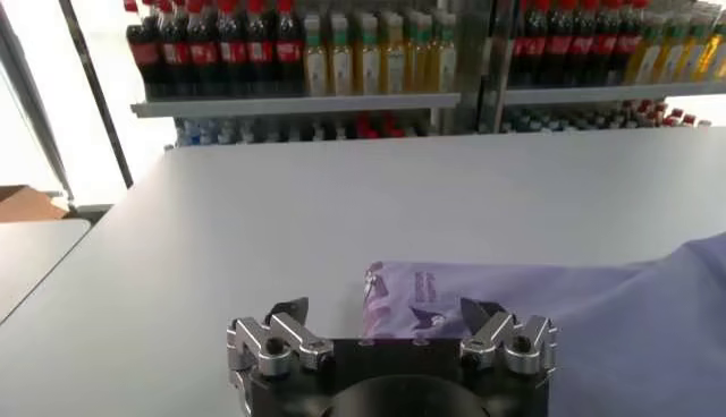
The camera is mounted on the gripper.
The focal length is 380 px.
> depth from camera for the point at (353,304)
(in cm) Return JSON.
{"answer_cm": 28}
> Can you tell how far the shirt near (566,328) is from the camera? (in cm) Return JSON.
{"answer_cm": 25}
> Give the depth of the point at (386,269) relative to the camera. (in cm) Return JSON.
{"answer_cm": 29}
> In this picture, how far from the camera is the point at (207,65)? (in cm) Return JSON.
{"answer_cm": 96}
> I'm trying to figure out how much farther back the point at (411,53) is than the point at (605,397). Any idea? (in cm) Return JSON.
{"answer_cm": 81}
> Compared to the point at (229,287), how much farther from the lens is the point at (651,111)? (in cm) Return JSON.
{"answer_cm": 100}
